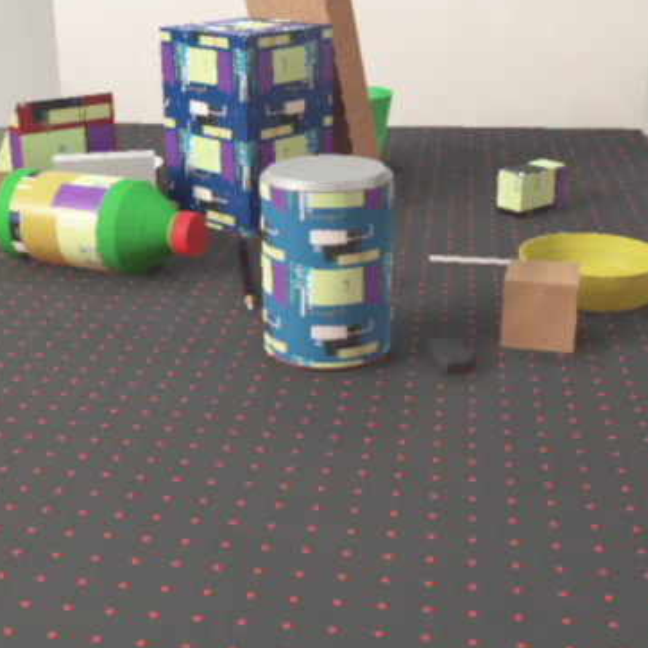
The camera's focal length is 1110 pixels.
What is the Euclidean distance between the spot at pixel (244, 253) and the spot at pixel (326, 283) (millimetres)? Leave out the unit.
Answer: 219
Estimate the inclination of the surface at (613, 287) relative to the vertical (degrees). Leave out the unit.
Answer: 8
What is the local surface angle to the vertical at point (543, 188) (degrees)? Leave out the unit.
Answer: 0
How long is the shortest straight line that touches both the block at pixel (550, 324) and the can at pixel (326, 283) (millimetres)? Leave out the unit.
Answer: 65
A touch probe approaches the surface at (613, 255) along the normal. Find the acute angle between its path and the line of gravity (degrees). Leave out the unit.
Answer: 78
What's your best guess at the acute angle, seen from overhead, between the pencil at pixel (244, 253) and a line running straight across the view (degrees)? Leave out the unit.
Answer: 84
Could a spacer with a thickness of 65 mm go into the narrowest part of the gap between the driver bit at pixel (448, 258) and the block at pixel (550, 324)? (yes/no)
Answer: yes
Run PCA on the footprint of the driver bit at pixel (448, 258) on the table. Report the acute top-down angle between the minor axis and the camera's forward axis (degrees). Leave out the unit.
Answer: 11
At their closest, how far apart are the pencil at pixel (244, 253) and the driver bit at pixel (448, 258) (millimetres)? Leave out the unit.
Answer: 130
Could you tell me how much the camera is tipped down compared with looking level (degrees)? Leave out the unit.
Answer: 21
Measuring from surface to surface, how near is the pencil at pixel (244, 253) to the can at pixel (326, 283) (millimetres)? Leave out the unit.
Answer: 40
